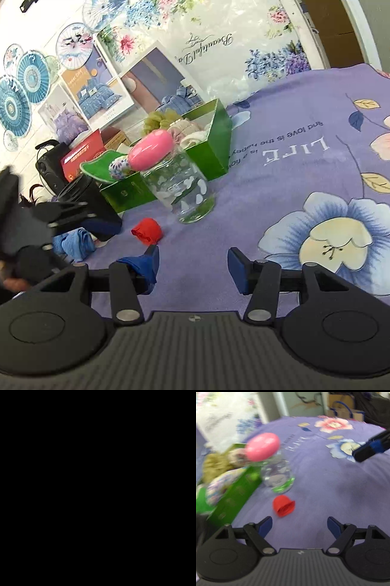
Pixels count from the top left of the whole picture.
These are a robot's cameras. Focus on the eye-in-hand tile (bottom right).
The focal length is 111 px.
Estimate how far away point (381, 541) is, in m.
0.057
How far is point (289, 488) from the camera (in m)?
0.256
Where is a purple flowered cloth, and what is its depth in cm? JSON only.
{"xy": [343, 489], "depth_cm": 22.3}
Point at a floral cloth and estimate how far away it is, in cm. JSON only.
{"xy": [222, 484], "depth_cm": 17.9}
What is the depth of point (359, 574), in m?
0.035
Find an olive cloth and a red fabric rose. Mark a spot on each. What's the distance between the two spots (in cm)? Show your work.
Olive cloth: at (216, 465), depth ≈ 22.4 cm
Red fabric rose: at (283, 505), depth ≈ 20.4 cm
Offset across the image ≈ 21.6 cm
Depth offset = 22.4 - 20.4 = 2.0 cm
Total distance = √(offset across the image² + depth offset²) = √(21.6² + 2.0²) = 21.7 cm
